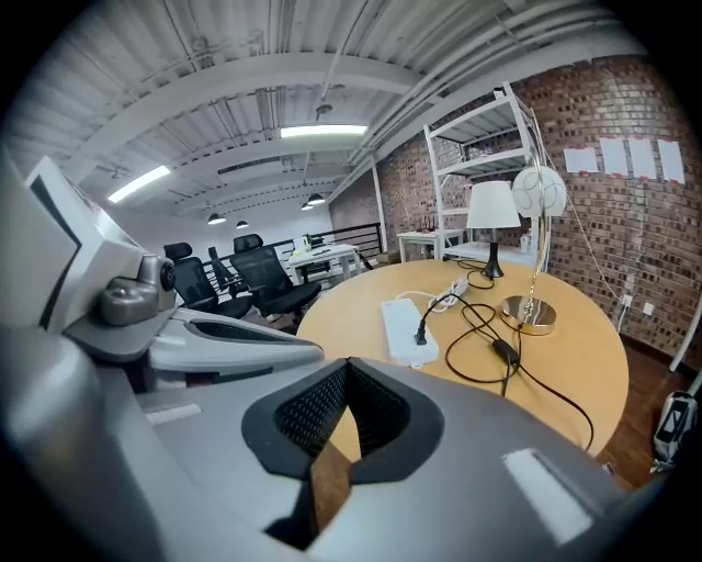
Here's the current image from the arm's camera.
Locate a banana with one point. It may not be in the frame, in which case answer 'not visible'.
not visible
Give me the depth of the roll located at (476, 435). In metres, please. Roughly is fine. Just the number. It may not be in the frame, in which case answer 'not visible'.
not visible
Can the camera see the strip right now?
Yes
